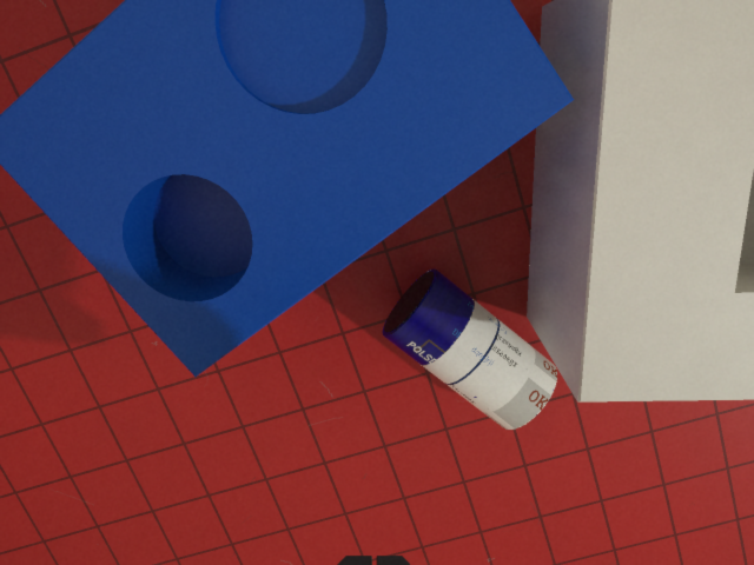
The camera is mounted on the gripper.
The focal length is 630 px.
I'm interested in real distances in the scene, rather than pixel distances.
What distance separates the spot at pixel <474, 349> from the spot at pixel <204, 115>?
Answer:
3.9 in
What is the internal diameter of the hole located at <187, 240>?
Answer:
1.1 in
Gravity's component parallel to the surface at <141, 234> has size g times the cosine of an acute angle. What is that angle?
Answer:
0 degrees
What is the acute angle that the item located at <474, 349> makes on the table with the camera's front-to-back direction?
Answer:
54 degrees
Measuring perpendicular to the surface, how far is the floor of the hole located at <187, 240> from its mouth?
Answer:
0.8 in
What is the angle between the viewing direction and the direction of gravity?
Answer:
17 degrees
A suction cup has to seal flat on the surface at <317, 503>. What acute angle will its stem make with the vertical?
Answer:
0 degrees
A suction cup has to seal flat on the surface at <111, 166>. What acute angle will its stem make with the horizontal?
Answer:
90 degrees
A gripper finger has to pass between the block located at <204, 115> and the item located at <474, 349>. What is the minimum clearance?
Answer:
1.0 in
